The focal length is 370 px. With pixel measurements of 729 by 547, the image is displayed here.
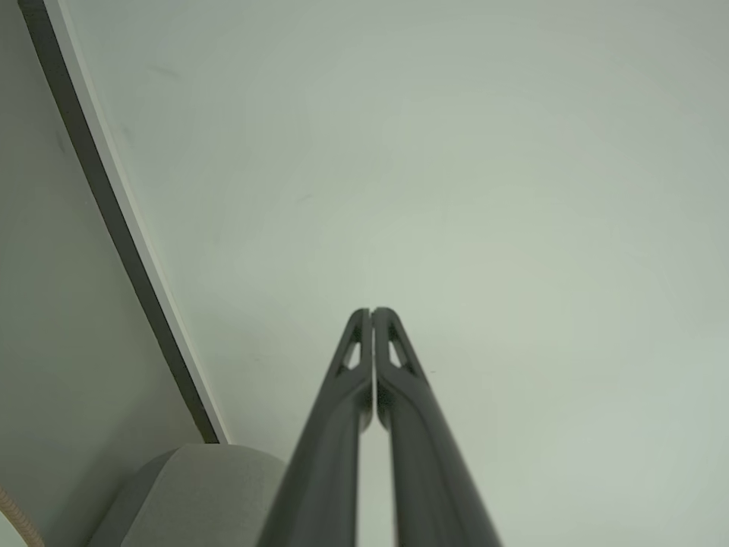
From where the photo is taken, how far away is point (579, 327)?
0.726 meters

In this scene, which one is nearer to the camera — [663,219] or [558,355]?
[663,219]

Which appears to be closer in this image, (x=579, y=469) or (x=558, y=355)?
(x=558, y=355)

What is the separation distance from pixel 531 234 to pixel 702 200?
278 millimetres

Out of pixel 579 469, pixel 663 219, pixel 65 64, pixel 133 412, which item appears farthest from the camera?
pixel 579 469

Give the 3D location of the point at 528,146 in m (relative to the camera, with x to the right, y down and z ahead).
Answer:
(0.254, -0.196, 0.575)

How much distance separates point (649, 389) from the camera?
0.793 m

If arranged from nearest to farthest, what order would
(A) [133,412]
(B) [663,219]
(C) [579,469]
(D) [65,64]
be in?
(D) [65,64], (B) [663,219], (A) [133,412], (C) [579,469]

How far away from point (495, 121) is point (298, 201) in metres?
0.335

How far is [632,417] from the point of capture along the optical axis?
2.754 feet

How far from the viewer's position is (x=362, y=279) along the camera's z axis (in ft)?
2.295

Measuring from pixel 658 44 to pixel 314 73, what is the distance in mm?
479

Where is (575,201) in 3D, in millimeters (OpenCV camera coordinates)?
(349, -119, 611)

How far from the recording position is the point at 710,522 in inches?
40.77

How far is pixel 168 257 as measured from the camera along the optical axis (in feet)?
2.279

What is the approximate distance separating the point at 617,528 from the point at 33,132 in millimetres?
1709

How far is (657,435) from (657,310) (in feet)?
1.307

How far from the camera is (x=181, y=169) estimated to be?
61.4cm

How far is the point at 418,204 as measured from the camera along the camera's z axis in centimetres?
62.7

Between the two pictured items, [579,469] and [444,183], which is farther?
[579,469]

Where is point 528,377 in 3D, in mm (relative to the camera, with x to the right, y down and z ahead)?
(362, 230, 797)

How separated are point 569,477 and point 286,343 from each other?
0.845m

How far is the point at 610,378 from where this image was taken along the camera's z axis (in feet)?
2.577
